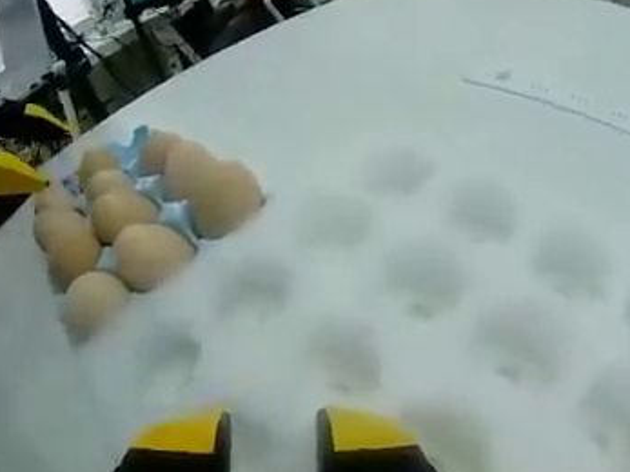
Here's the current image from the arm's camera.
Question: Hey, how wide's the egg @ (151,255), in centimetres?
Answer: 3.9 cm

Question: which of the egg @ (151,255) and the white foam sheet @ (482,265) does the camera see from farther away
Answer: the egg

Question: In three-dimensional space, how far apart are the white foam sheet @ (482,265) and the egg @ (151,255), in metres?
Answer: 0.162 m

